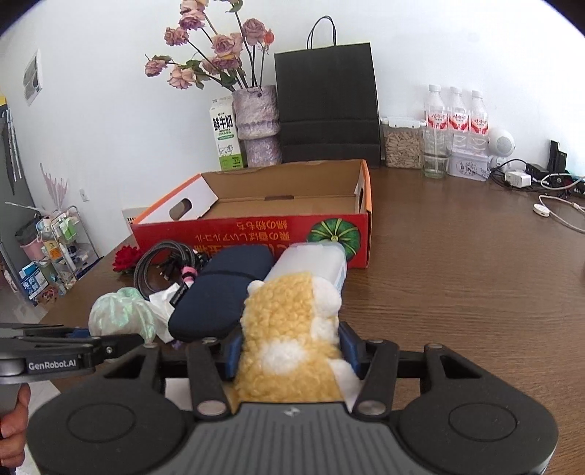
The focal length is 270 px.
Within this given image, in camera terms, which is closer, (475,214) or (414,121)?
(475,214)

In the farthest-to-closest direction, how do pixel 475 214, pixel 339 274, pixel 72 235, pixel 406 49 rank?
pixel 72 235 → pixel 406 49 → pixel 475 214 → pixel 339 274

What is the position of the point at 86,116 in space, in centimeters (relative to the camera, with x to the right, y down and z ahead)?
(-104.8, -74.8, 92.4)

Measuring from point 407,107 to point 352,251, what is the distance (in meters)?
0.569

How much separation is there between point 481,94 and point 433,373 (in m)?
0.774

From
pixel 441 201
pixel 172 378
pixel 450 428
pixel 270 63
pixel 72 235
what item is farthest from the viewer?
pixel 72 235

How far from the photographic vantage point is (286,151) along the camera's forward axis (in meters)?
0.683

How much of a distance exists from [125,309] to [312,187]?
0.388 m

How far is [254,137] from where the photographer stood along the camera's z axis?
681 mm

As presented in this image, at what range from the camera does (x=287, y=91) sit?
1.941 ft

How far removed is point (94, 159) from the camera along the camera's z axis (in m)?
1.074

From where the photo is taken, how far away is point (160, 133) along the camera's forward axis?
888 mm

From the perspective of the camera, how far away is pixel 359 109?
55.9 centimetres

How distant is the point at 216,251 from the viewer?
0.334 metres

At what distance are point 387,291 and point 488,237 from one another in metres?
0.211

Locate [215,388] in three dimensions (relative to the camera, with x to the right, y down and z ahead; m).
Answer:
(-0.020, 0.033, 0.064)

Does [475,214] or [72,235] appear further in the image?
[72,235]

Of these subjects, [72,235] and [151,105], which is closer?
[151,105]

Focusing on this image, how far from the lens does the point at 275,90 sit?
0.639 meters

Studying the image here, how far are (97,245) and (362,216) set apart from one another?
1.862 metres

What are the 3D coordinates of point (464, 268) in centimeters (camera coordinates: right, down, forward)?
(20.6, 0.6, 28.2)

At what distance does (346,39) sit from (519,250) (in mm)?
658

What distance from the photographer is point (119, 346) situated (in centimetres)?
15.1
